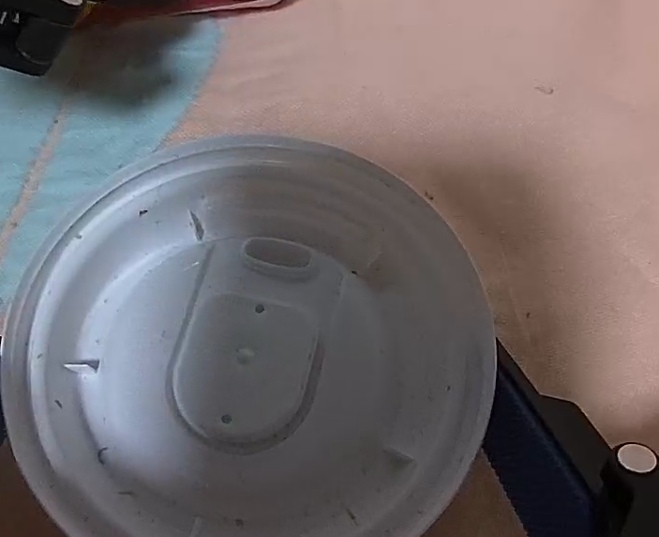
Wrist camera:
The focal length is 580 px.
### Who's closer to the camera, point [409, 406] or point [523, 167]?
point [409, 406]

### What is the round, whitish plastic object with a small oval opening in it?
A plastic cup lid

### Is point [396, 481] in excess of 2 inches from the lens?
Yes.

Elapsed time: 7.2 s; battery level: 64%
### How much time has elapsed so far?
The elapsed time is 7.2 s.

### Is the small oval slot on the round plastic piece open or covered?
The small oval slot is open.

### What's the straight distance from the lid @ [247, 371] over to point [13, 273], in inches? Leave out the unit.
2.7

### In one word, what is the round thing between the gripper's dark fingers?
Lid

